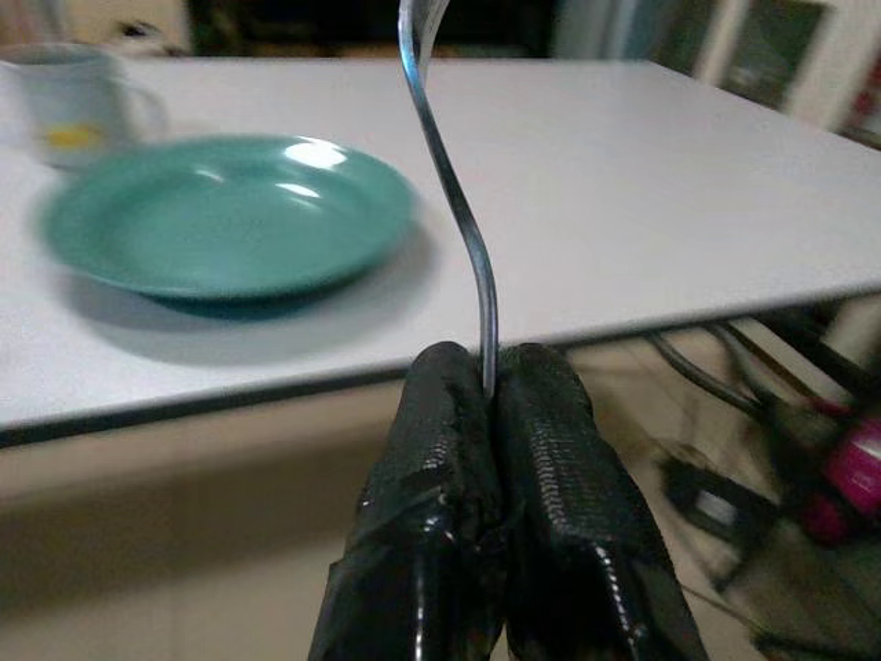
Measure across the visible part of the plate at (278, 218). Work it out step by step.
Physical size ≈ 21.4 cm
Edges: (43, 218), (410, 218)
Size in pixels = 410 − 43 = 367 px
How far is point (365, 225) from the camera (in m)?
0.37
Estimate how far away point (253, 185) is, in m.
0.40
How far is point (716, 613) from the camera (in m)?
0.87
